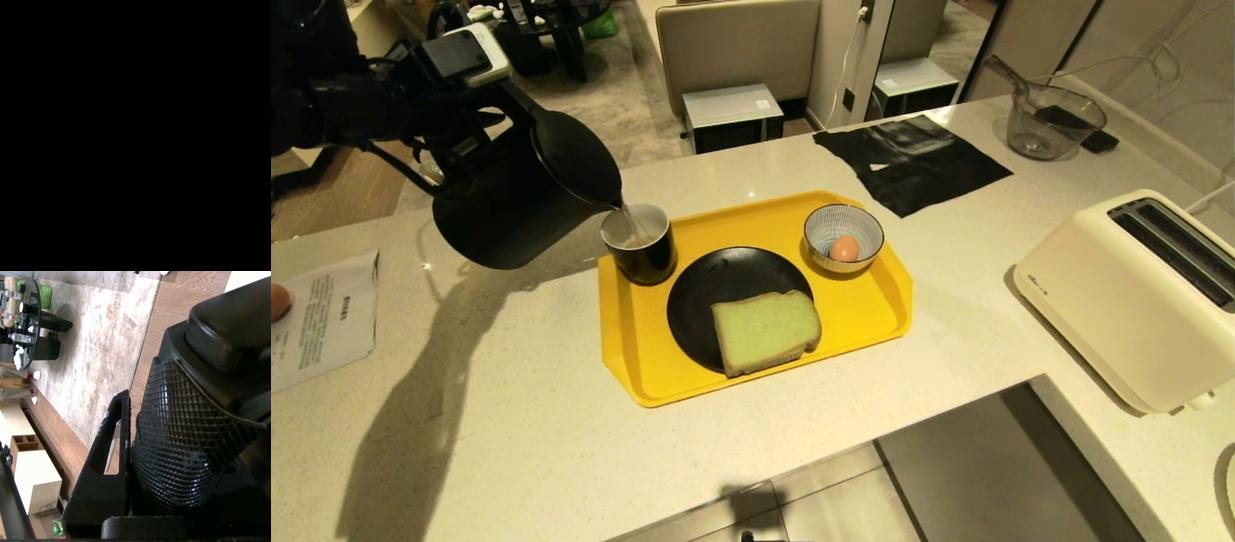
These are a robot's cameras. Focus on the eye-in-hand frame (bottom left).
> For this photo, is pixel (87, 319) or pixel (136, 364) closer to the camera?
pixel (136, 364)
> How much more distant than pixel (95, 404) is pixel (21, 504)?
around 1.3 feet
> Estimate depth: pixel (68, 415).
around 9.1 feet
